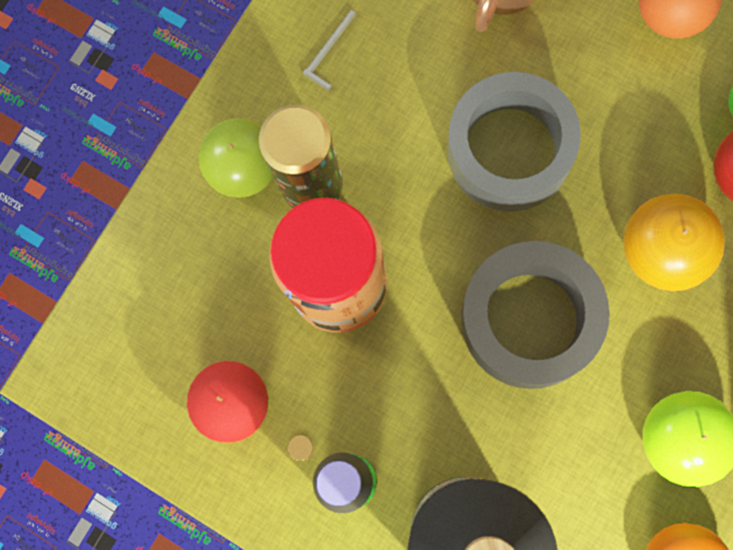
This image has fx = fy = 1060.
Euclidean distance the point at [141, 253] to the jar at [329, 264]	23 cm.
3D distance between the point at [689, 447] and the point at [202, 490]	38 cm.
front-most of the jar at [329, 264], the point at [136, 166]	The jar at [329, 264].
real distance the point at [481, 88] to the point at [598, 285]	19 cm.
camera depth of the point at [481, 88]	86 cm.
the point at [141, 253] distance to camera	90 cm.
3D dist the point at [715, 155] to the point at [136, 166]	116 cm.
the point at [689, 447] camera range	79 cm.
